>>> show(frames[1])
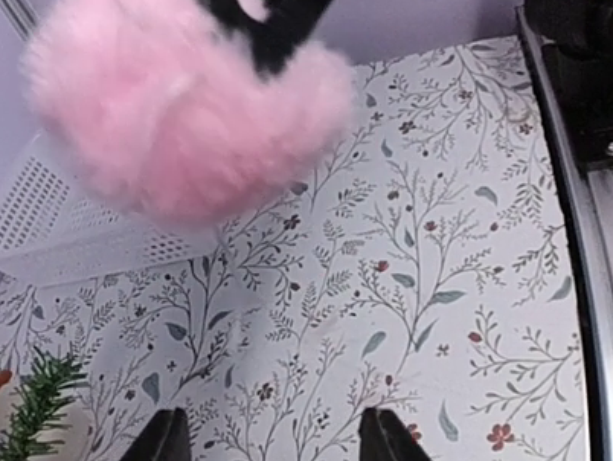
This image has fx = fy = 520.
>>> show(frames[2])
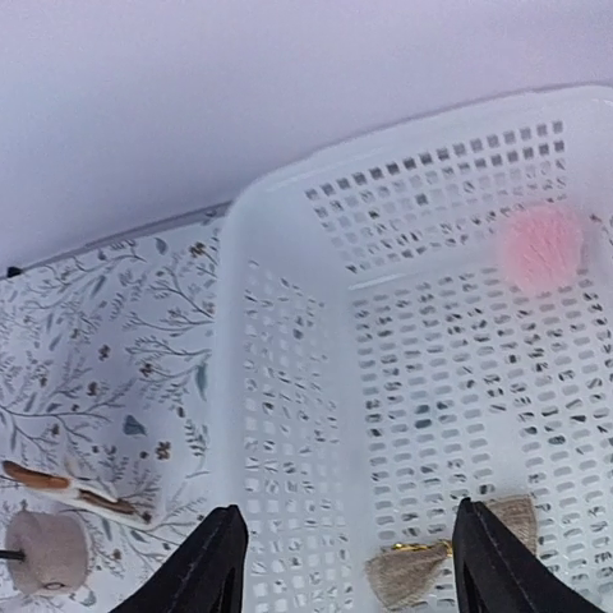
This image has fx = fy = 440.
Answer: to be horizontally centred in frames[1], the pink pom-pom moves right.
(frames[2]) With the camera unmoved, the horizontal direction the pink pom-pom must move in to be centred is left.
